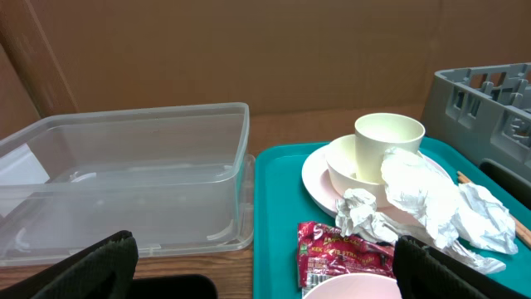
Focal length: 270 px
(1) Distance the end effector must still advance to draw level with the smooth cup (centimeters)?
Solution: 24.2 cm
(2) Am I to the right of the smooth cup, meaning I should slide left? (yes/no)
Solution: no
(3) Tell me how to nudge the arm so it's aiming right at the red snack wrapper. Measure in centimeters.
Solution: right by 6.2 cm / down by 12.2 cm
(4) Please report the distance between the fingertips and the teal tray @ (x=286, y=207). Measure in centimeters.
Solution: 25.3 cm
